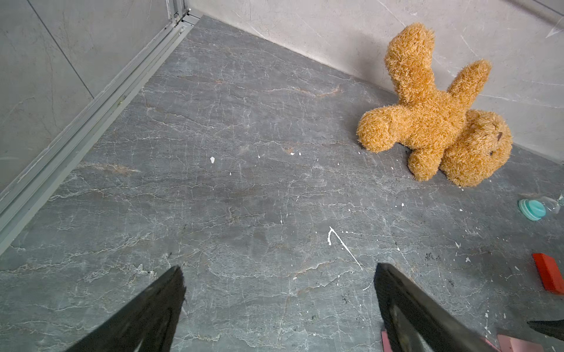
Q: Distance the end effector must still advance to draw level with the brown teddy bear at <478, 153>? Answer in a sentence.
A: Only counting the approach direction, the brown teddy bear at <478, 153> is forward of the fingertip plane by 25.6cm.
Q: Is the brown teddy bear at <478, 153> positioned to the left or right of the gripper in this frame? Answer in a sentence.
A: Relative to the end effector, the brown teddy bear at <478, 153> falls on the right.
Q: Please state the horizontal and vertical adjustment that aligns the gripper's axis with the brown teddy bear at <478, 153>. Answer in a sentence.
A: To center the brown teddy bear at <478, 153> on the tool axis, the gripper moves 34.6cm to the right and 4.6cm down.
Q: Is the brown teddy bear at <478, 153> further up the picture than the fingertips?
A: Yes.
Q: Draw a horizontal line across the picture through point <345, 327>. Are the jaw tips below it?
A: No.
